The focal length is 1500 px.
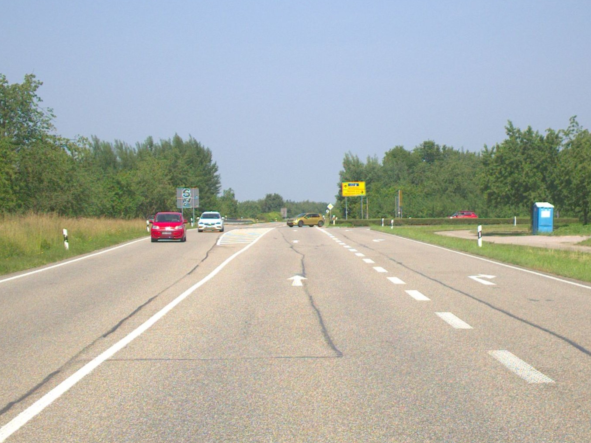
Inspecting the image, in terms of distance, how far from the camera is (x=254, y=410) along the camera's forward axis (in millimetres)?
11813

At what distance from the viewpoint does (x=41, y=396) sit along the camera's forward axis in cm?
1281

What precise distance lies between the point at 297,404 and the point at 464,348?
5277 mm

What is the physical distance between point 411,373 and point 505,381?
1.01 metres

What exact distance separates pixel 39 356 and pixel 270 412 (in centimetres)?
567

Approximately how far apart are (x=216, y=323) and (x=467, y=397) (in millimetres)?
8852

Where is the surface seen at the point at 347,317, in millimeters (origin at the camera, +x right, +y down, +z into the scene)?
(753, 1397, 21858)

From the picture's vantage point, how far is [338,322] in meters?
20.9

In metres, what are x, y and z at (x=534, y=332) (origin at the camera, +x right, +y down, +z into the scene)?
(3.04, 1.41, 19.01)

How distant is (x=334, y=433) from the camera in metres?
10.5

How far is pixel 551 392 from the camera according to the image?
1286cm

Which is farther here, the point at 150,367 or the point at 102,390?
the point at 150,367

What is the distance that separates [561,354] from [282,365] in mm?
3198

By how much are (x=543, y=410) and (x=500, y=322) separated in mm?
9006

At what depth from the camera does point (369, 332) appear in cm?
1922

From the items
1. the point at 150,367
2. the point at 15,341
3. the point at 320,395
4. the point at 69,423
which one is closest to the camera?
the point at 69,423

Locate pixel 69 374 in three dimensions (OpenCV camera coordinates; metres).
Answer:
(-2.20, 1.47, 14.55)

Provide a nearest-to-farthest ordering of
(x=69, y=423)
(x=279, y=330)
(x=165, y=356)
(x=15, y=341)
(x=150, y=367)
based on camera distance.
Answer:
(x=69, y=423), (x=150, y=367), (x=165, y=356), (x=15, y=341), (x=279, y=330)

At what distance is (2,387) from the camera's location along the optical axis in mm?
13478

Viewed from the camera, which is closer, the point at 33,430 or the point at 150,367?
the point at 33,430

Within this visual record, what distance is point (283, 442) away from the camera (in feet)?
33.3

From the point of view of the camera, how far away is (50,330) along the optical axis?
1985 cm

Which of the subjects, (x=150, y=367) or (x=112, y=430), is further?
(x=150, y=367)
